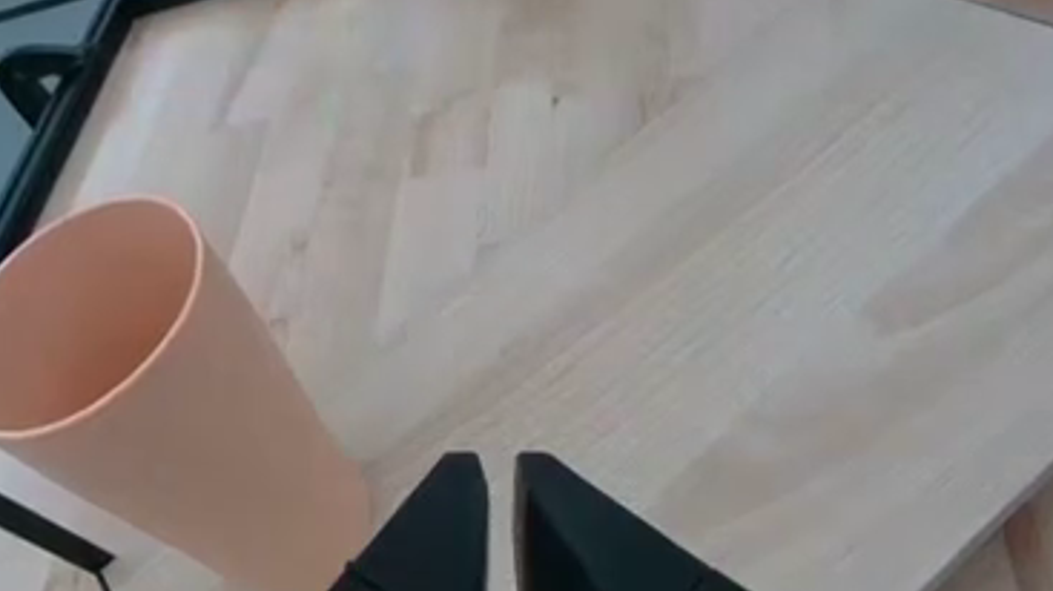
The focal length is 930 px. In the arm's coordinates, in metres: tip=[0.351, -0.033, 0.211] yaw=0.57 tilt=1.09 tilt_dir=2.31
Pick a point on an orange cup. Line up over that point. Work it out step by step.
Orange cup: pixel (187, 457)
Where the gripper would land: below the picture
Error right in the picture ~ -0.098 m
Error up in the picture ~ 0.076 m
Picture right, in the arm's axes = (cos(yaw), sin(yaw)) = (cos(0.57), sin(0.57)) = (0.842, 0.540)
Picture up, in the arm's axes = (-sin(yaw), cos(yaw)) = (-0.540, 0.842)
Move = error right * picture right + error up * picture up = -0.098 * (0.842, 0.540) + 0.076 * (-0.540, 0.842) = (-0.124, 0.011) m
Goal = tip + move = (0.351, -0.033) + (-0.124, 0.011) = (0.227, -0.022) m
Length of the move = sqrt((-0.124)**2 + 0.011**2) = 0.124 m
Lined up before moving (within 0.02 m)? 0.124 >= 0.02, so no
